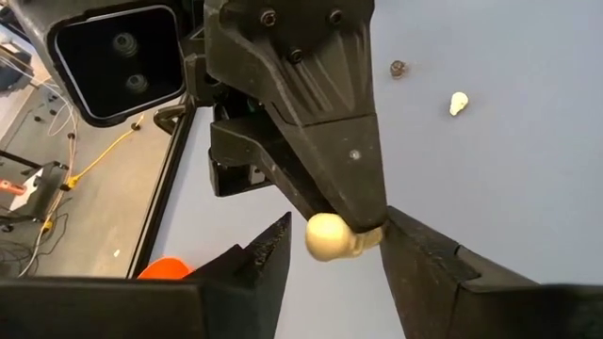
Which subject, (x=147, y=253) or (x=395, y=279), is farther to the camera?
(x=147, y=253)

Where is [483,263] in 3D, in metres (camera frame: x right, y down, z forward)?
(0.040, 0.020, 0.068)

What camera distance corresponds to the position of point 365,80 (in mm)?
109

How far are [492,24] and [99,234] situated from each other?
258.8 cm

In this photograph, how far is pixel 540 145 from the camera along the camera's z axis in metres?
0.265

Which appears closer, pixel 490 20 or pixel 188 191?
pixel 490 20

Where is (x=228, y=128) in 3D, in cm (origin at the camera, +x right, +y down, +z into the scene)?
(-3.3, -1.9, 13.3)

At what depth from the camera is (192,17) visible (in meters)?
0.126

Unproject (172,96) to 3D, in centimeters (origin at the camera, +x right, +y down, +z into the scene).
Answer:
(-6.3, -3.7, 14.5)

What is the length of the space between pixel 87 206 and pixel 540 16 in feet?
9.816

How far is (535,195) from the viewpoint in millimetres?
250

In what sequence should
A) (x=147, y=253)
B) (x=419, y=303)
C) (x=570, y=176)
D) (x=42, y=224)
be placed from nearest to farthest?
1. (x=419, y=303)
2. (x=570, y=176)
3. (x=147, y=253)
4. (x=42, y=224)

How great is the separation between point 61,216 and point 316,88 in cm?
330.9

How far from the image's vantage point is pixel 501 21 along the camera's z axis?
13.33 inches

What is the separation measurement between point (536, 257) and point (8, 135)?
4889 mm

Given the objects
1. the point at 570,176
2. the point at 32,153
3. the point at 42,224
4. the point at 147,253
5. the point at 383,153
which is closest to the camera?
the point at 570,176

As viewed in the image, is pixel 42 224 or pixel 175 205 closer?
pixel 175 205

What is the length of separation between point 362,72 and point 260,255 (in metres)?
0.074

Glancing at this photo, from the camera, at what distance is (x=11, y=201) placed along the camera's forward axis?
2778 millimetres

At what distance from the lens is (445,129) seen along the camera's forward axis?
31.5 centimetres

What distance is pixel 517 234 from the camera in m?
0.244

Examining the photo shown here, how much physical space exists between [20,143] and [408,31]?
457.6 centimetres

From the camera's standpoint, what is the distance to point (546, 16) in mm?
315
